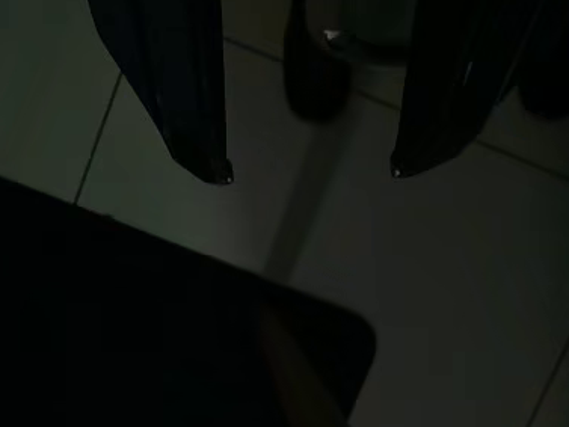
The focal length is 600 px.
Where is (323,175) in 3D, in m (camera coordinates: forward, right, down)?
(0.674, 0.043, -0.042)

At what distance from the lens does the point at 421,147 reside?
101mm

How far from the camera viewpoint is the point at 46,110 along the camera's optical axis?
0.66 metres

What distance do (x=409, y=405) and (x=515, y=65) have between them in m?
0.69

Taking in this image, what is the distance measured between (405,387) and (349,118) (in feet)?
1.06

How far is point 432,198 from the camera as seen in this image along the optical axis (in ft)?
2.23

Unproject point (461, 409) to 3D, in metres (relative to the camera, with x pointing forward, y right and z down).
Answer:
(0.719, 0.213, 0.237)

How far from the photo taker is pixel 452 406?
0.72 meters

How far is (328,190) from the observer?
677 millimetres

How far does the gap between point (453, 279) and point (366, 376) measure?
152 millimetres

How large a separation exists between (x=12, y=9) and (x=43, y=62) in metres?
0.06

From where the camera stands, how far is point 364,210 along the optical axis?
2.231 ft

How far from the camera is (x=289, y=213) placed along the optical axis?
680 millimetres

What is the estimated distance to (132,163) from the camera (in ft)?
2.21

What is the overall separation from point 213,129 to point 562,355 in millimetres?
728

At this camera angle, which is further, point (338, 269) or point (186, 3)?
point (338, 269)

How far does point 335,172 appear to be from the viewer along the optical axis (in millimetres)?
674

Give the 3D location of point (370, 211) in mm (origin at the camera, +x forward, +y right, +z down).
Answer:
(680, 96, -1)

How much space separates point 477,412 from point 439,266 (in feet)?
0.63
